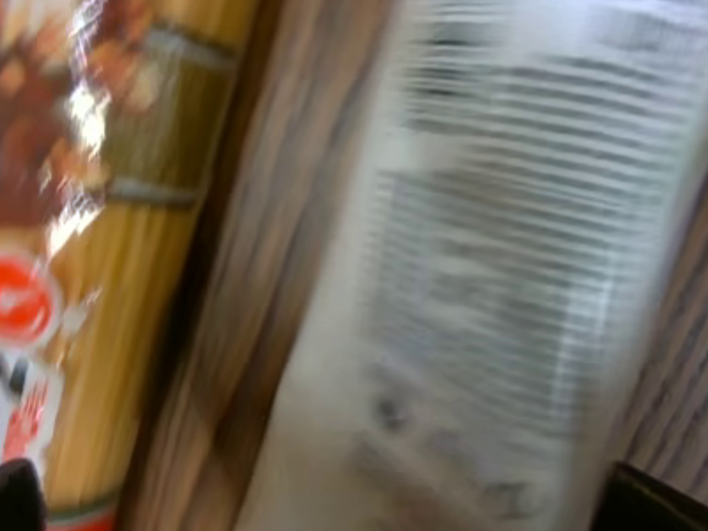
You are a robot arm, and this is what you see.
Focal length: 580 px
What depth does the camera see the point at <650, 328> at?
[A] 12.1 centimetres [B] 3.9 centimetres [C] 6.9 centimetres [D] 21.2 centimetres
A

The point at <673, 510> and the point at <661, 346>: how much farther off is the second one?
[A] 2.4 centimetres [B] 4.5 centimetres
B

Now find how far the point at <84, 96> is from the point at <41, 469>.
[A] 7.8 centimetres [B] 15.3 centimetres [C] 4.0 centimetres
A

What distance separates the point at <41, 469> from the camera?
[A] 11.7 centimetres [B] 20.3 centimetres
A

I'd like to know the distance between the point at <673, 510> and the point at <661, 346>.
[A] 10.8 centimetres [B] 22.3 centimetres [C] 5.2 centimetres
C

Can you tell how far the point at <84, 96> is from the camera?
[A] 5.4 centimetres [B] 10.4 centimetres
B

How far does the camera sit from the point at <225, 209>?
[A] 13.3 centimetres [B] 27.5 centimetres [C] 6.5 centimetres
A

distance the point at <372, 119> and the point at <650, 328>
[A] 7.2 centimetres [B] 4.8 centimetres
A

